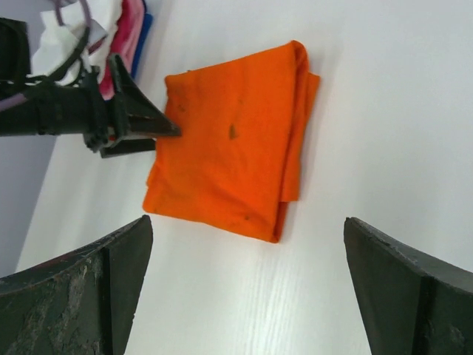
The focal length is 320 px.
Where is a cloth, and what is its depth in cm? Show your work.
Position in the image: (224, 179)
Edge pixels: (216, 226), (247, 56)
Span in the image = √((247 − 216)² + (226 − 56)²) = 173 px
Physical span ≈ 20.8 cm
Distance = focal length × physical span ÷ span in the image = 320 × 20.8 ÷ 173 = 38.5 cm
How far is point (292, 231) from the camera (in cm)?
32.8
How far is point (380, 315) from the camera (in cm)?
10.7
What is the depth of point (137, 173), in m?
0.505
